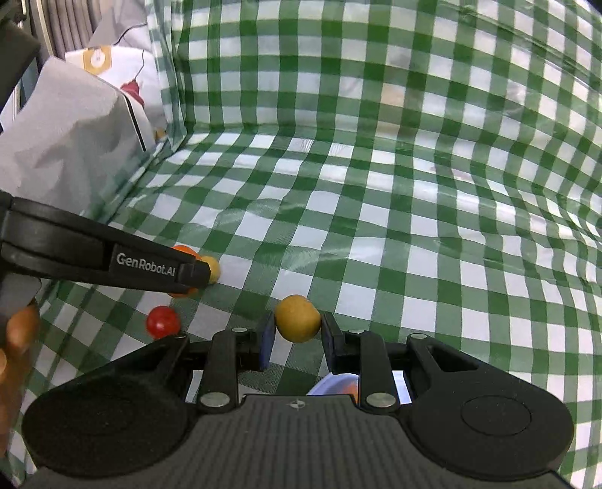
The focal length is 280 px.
Operator: Could you figure out which of the tomato at (163, 322) and pixel (200, 182) is farther away? Format: JSON
Robot: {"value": "pixel (200, 182)"}
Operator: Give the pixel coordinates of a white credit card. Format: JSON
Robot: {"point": null}
Operator: Please tell me the depth of pixel (453, 360) as seen from the camera. I need it in centimetres. Roughly is fine. Format: JSON
Robot: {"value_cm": 7}
